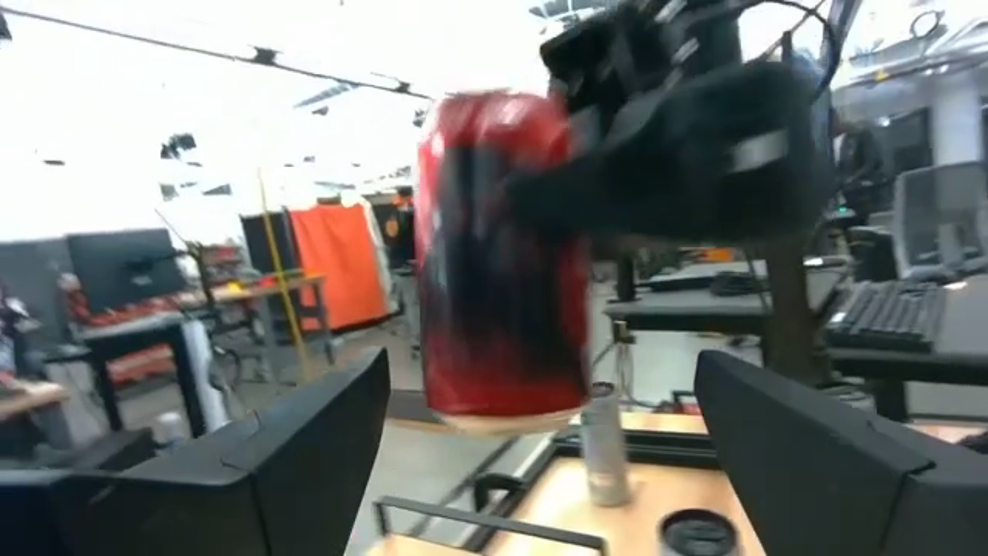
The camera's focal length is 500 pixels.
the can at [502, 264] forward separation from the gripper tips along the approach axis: 7 cm
